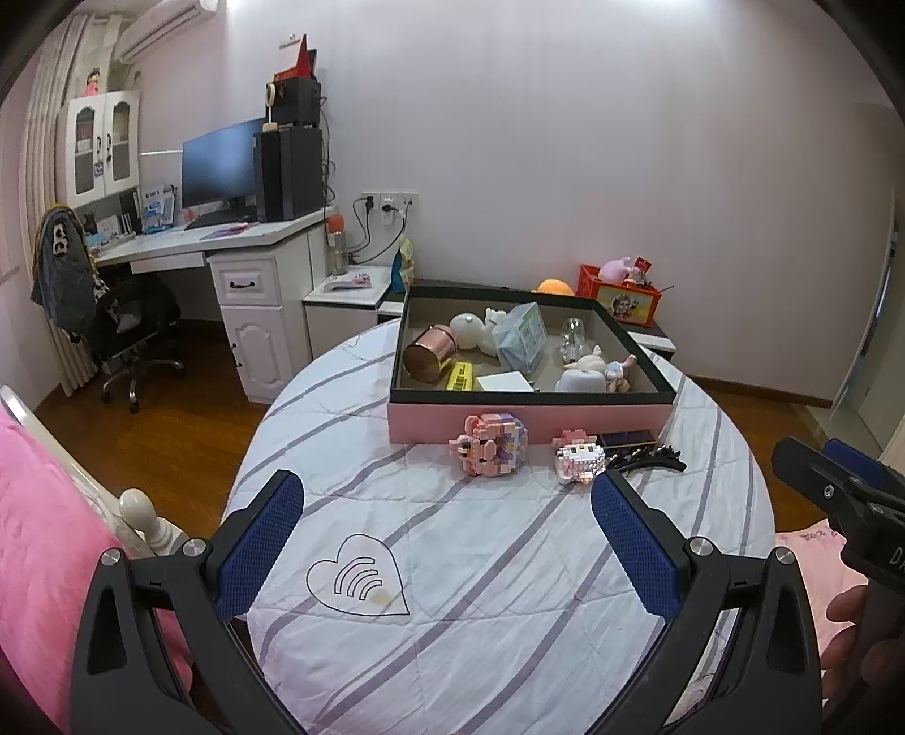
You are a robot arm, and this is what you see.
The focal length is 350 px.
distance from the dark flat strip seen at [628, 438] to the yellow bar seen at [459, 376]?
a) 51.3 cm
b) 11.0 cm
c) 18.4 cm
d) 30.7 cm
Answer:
c
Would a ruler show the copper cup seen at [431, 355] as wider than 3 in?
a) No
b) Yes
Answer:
a
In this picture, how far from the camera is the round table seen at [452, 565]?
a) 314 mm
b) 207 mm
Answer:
b
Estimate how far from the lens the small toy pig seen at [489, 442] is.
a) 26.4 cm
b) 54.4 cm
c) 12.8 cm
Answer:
a
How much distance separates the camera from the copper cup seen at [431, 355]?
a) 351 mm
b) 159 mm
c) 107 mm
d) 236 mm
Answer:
a
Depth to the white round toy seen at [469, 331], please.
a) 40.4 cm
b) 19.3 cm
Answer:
a
